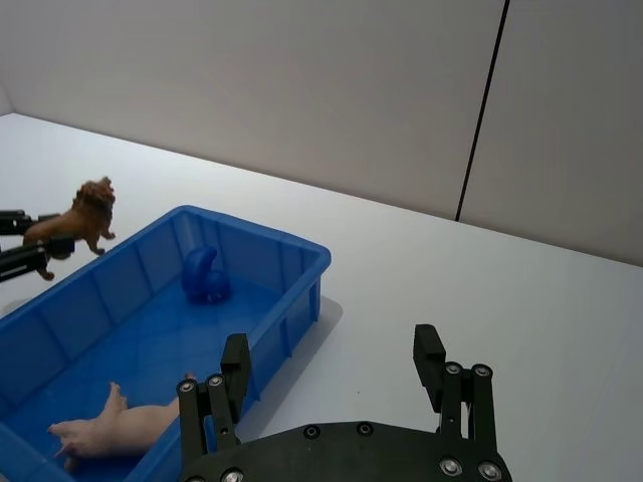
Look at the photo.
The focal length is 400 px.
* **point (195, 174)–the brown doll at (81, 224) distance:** 27.9 centimeters
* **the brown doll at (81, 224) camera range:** 35.5 centimeters
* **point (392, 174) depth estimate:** 53.1 centimeters
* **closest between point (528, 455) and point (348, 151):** point (528, 455)
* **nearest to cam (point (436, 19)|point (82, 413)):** point (82, 413)
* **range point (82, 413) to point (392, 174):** 42.4 centimeters
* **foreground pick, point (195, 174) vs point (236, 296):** point (236, 296)
